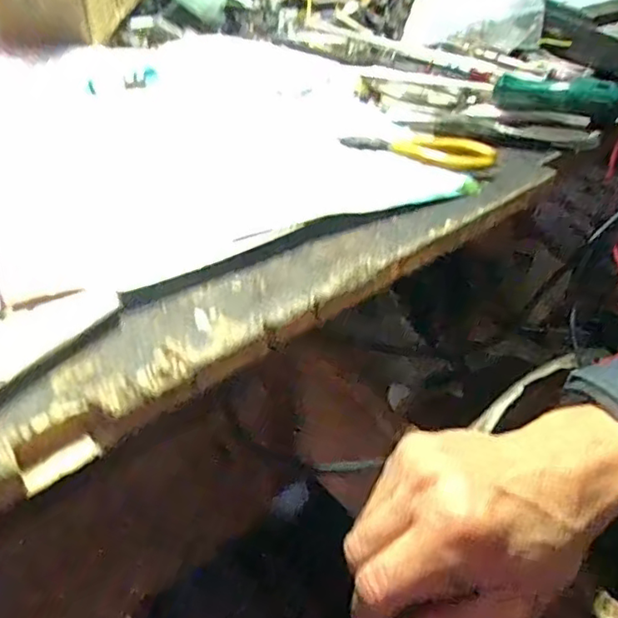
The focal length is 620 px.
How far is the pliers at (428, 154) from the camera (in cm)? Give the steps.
Edge pixels: (340, 143), (498, 156)
Actual size across the line of sight ≈ 11.0 cm
Apparent size = √((498 - 340)² + (156 - 143)²) = 159 px
Depth = focal length · actual size / apparent size = 620 · 11.0 / 159 = 42.9 cm
